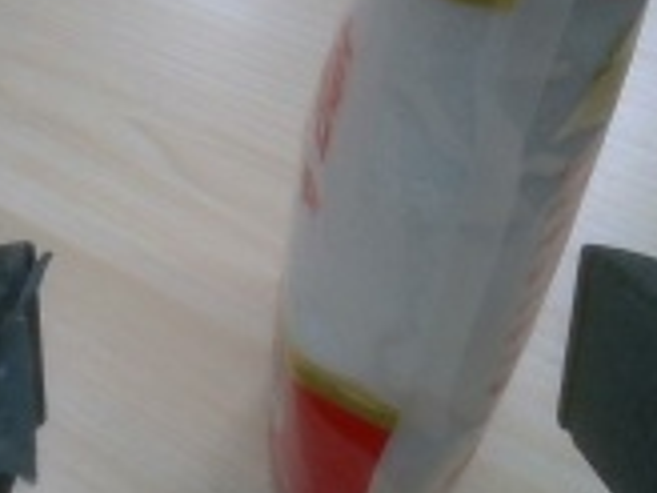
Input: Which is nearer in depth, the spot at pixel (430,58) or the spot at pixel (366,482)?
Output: spot at pixel (430,58)
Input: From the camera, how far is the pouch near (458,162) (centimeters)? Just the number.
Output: 11.6
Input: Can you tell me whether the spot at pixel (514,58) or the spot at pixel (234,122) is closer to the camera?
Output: spot at pixel (514,58)
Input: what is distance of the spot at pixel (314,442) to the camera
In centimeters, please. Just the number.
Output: 16.0
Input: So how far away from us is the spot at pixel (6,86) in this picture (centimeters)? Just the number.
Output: 33.1
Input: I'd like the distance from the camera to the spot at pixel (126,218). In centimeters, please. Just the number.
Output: 27.9
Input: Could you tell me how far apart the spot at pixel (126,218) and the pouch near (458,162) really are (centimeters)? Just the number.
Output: 18.2
